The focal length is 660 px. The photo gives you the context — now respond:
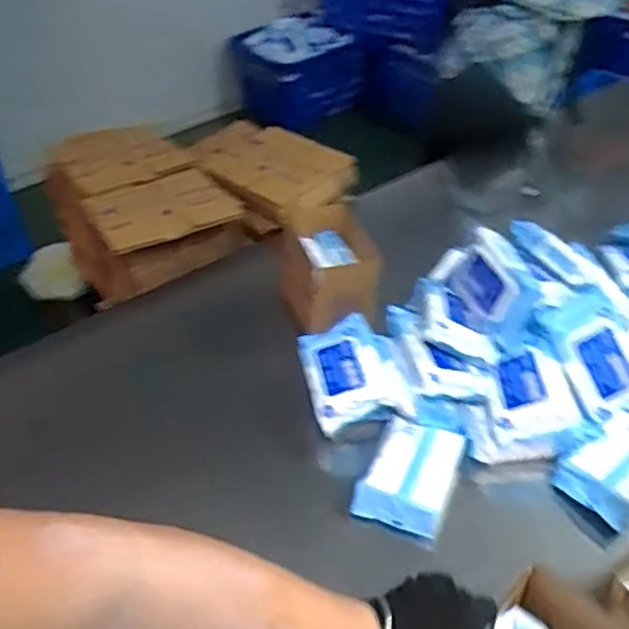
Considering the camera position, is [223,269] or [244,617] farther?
[223,269]

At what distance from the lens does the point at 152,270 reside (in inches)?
54.48

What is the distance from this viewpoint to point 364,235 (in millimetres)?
1371

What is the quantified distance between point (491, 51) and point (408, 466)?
115.6 centimetres

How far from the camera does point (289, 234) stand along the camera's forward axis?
4.406 feet

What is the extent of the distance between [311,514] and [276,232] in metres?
0.636

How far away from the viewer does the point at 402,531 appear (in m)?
0.843

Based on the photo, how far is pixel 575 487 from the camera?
86.4cm

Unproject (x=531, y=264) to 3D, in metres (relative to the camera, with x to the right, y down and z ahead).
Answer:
(0.328, -0.076, 0.996)

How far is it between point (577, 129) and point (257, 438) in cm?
121.5

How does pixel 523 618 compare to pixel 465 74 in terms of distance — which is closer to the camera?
pixel 523 618

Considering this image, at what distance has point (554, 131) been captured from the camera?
5.830 feet

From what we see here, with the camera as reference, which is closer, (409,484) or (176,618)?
(176,618)

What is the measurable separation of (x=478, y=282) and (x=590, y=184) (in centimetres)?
102.0

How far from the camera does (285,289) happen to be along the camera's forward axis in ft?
4.266

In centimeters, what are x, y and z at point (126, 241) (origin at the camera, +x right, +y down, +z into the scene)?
(-36.1, -13.9, 126.3)

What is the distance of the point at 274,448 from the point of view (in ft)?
3.818

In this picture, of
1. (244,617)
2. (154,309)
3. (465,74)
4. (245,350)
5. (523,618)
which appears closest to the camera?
(244,617)

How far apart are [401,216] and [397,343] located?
681 millimetres

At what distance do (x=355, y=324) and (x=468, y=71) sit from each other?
0.957 m

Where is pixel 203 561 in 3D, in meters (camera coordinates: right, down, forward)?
(-0.072, 0.161, 0.430)

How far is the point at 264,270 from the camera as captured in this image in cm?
137.5

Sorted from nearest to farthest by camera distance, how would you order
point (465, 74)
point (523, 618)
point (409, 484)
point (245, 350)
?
1. point (523, 618)
2. point (409, 484)
3. point (245, 350)
4. point (465, 74)
